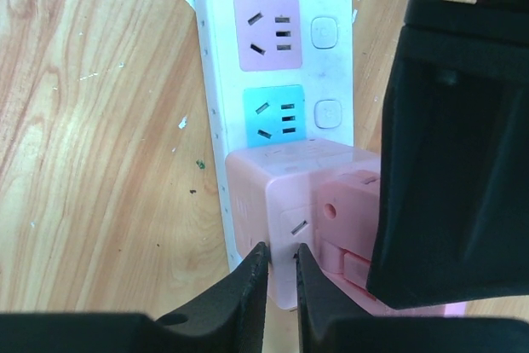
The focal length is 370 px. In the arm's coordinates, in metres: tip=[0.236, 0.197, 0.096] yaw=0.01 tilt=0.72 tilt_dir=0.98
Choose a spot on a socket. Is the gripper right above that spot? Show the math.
Socket: pixel (266, 17)
Going straight down, the gripper lands at: (233, 206)
Offset right in the picture ≈ 0.017 m
Offset up in the picture ≈ 0.097 m
Picture right, in the arm's axes = (cos(yaw), sin(yaw)) = (cos(0.01), sin(0.01)) = (1.000, 0.010)
Picture up, in the arm's axes = (-sin(yaw), cos(yaw)) = (-0.010, 1.000)
Move = offset right × picture right + offset up × picture up = 0.017 × (1.000, 0.010) + 0.097 × (-0.010, 1.000) = (0.016, 0.097) m
New position = tip + move = (0.236, 0.197) + (0.016, 0.097) = (0.252, 0.294) m
Length of the move = √(0.016² + 0.097²) = 0.098 m
Lined up (within 0.02 m)? 0.098 ≥ 0.02, so no
